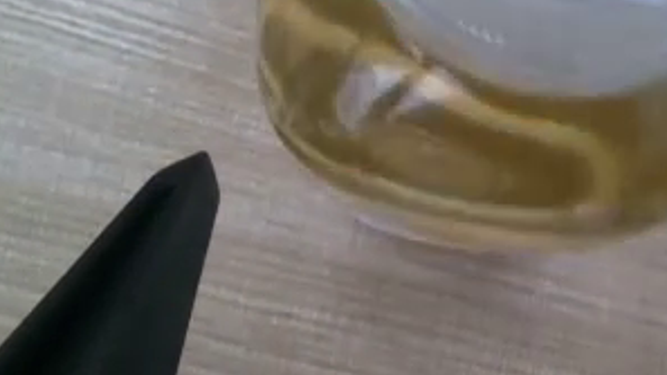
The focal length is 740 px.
Between the surface at <93, 115> and the surface at <131, 346>, the one more in the foreground is the surface at <131, 346>.
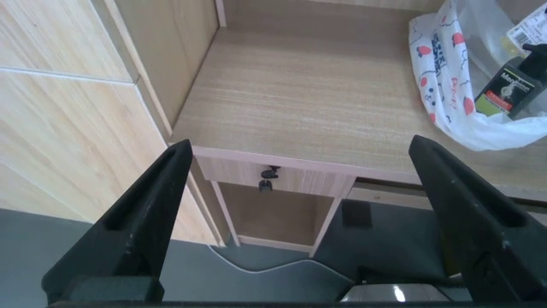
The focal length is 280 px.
Between the surface at <188, 274> and the surface at <524, 120>, the one more in the foreground is the surface at <524, 120>.
